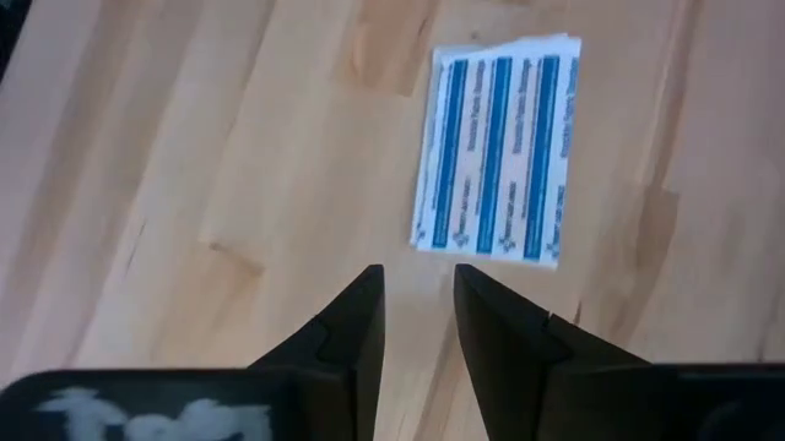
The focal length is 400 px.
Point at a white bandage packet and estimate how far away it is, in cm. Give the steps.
Position in the image: (492, 181)
Edges: (484, 255), (506, 44)
Apparent size = √((506 - 484)² + (255 - 44)²) = 212 px
Real size ≈ 9.0 cm
Distance = focal length · real size / apparent size = 400 · 9.0 / 212 = 17.0 cm
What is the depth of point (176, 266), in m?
0.198
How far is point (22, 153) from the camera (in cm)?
24.1
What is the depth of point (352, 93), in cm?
18.6
